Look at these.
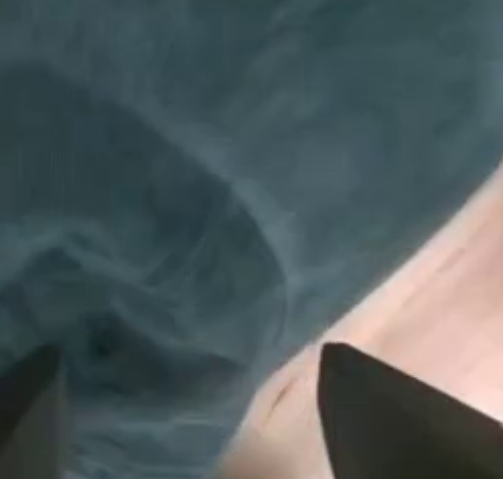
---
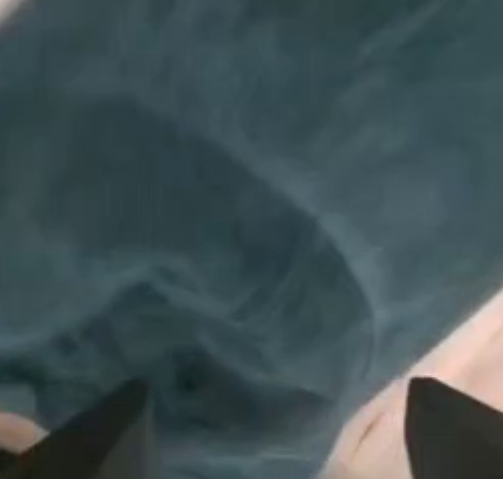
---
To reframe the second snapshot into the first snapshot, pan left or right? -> Right
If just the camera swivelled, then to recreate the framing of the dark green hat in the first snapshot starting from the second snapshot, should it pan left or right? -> Right
